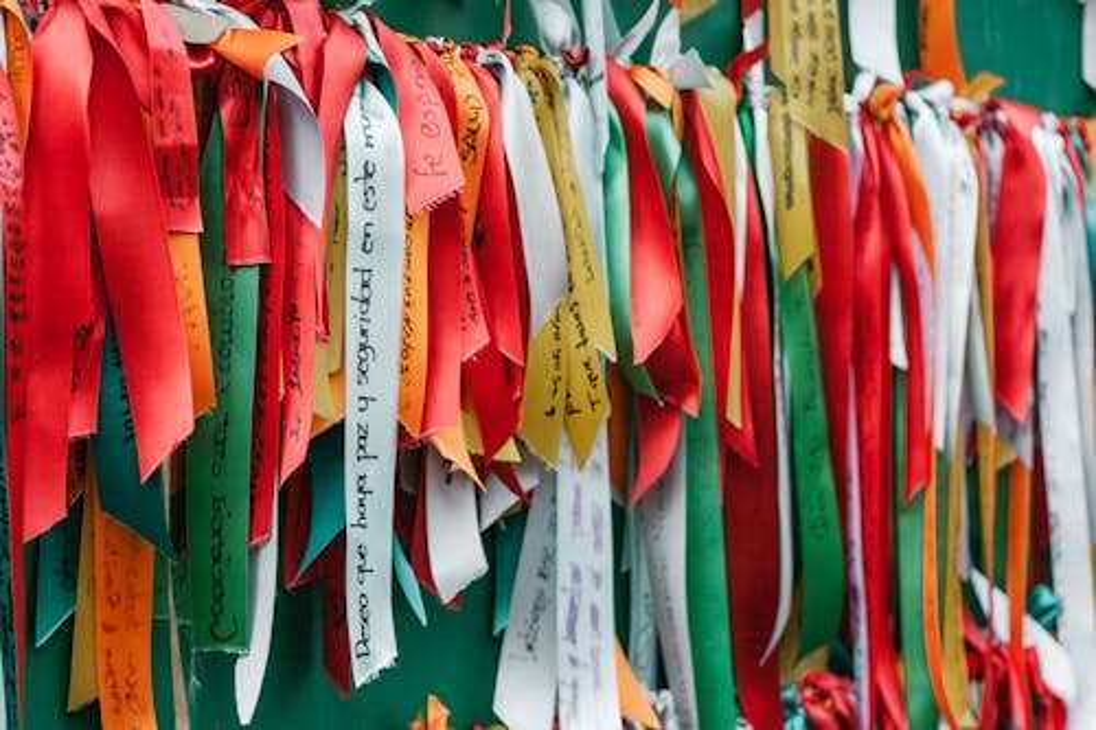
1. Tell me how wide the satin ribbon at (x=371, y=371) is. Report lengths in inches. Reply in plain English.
Edge to edge, the satin ribbon at (x=371, y=371) spans 1.0 in.
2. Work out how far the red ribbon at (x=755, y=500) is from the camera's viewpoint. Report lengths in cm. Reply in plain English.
In this image, the depth of the red ribbon at (x=755, y=500) is roughly 140.5 cm.
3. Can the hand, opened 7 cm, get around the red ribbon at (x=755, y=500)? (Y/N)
Y.
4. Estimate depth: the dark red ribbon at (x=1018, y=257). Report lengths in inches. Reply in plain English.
The dark red ribbon at (x=1018, y=257) lies at roughly 60.0 in from the camera.
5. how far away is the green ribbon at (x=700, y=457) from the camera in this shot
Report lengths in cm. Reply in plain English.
In this image, the depth of the green ribbon at (x=700, y=457) is roughly 136.0 cm.
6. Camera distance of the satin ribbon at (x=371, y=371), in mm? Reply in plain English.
Measured from the camera, the satin ribbon at (x=371, y=371) is 1199 mm away.
